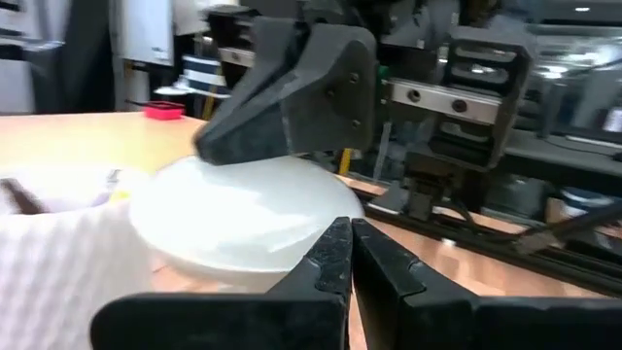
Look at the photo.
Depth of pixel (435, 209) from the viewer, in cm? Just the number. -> 53.0
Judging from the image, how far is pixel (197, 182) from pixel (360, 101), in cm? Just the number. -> 8.0
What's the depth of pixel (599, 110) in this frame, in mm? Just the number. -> 2726
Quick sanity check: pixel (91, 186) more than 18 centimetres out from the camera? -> Yep
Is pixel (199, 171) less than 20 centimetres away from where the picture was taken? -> Yep
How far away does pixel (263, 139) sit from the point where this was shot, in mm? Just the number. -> 135
